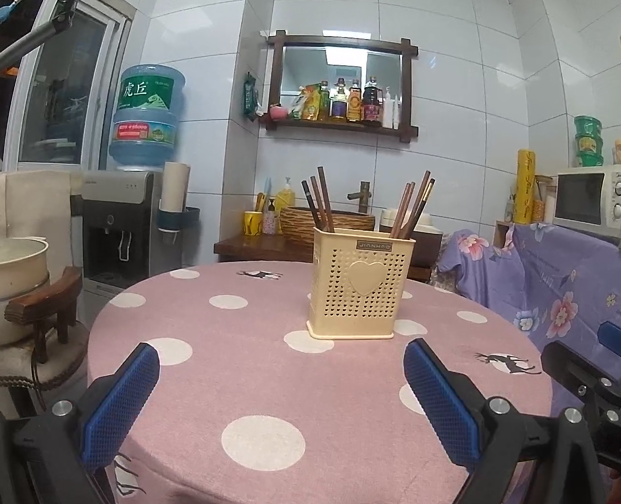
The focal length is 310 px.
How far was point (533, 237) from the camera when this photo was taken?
1031mm

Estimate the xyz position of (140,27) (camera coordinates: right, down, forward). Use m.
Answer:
(-0.760, -1.065, 0.962)

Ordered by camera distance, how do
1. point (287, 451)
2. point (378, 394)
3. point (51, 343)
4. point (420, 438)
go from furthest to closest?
point (51, 343) > point (378, 394) > point (420, 438) > point (287, 451)

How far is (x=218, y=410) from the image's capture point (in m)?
0.248

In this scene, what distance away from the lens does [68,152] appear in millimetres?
843

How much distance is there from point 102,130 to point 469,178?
172.5cm

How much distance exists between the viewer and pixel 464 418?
0.066 meters

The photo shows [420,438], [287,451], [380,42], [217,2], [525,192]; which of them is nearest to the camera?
[287,451]

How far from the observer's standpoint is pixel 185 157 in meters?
1.106

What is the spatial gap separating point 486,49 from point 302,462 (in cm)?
195.5

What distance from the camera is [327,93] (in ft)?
4.330

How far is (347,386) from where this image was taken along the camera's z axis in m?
0.316

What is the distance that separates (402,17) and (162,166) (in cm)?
147.4

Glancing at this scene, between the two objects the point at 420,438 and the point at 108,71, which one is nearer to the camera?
the point at 420,438

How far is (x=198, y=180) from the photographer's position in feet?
3.666

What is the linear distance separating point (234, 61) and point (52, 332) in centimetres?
112.3

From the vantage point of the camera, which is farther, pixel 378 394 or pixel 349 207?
pixel 349 207

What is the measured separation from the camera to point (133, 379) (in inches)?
3.14

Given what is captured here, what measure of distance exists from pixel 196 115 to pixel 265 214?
1.780 ft

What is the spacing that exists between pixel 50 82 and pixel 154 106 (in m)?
0.446

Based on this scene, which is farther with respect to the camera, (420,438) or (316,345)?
(316,345)

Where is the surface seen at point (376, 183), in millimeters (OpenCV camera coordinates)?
(326, -334, 1441)

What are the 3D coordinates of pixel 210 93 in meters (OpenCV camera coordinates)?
(-0.384, -0.637, 1.050)
